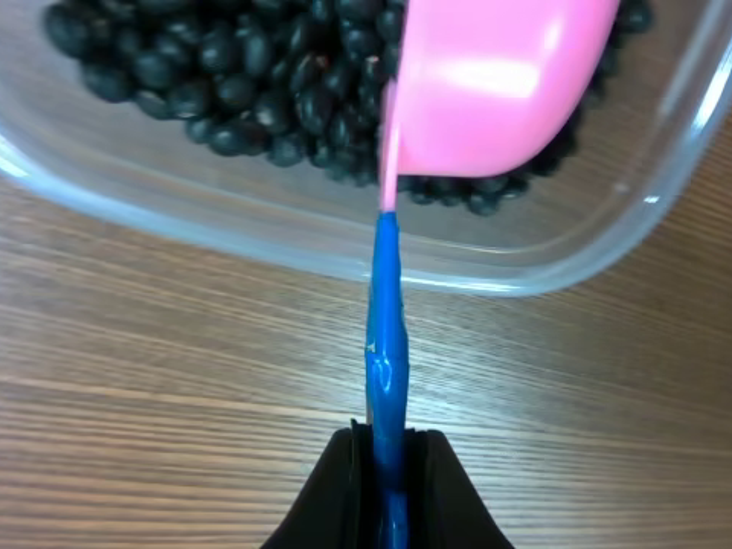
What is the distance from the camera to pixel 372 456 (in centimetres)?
8.4

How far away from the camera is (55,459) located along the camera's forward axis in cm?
20.5

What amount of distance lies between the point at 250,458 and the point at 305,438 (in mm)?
26

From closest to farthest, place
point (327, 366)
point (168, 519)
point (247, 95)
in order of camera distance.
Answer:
point (247, 95), point (327, 366), point (168, 519)

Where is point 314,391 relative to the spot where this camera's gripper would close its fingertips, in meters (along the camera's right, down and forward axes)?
(-0.027, 0.016, 0.121)

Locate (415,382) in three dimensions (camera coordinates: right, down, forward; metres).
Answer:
(0.023, 0.049, 0.225)

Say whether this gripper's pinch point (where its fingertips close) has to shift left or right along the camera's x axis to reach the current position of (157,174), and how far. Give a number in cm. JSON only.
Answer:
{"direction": "left", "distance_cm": 4.7}

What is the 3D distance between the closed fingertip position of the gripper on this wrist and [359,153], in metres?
0.079

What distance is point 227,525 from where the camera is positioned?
0.794 ft

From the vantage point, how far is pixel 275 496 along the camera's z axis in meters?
0.240

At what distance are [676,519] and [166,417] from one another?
341 mm

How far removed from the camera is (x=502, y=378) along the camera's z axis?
0.235 m

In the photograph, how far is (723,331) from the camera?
254 millimetres

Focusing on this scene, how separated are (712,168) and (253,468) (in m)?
0.244

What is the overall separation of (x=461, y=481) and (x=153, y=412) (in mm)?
168

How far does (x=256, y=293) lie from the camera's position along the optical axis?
0.190 meters

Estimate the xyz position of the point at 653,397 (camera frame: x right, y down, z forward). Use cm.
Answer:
(16.1, 6.9, 26.6)

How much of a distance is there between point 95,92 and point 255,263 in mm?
83

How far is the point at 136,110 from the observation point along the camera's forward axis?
4.66 inches

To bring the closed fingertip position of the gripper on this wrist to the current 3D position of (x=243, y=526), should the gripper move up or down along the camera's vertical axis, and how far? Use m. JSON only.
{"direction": "down", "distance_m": 0.089}

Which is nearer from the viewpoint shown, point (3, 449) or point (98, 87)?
point (98, 87)

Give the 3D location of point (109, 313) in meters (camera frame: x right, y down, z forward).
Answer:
(-0.092, 0.014, 0.181)

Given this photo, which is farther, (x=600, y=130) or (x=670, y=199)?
(x=600, y=130)

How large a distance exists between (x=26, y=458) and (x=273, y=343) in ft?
0.352

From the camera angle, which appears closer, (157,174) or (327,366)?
(157,174)

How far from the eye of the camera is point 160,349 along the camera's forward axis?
0.192 metres

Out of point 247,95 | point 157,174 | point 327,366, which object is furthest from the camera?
point 327,366
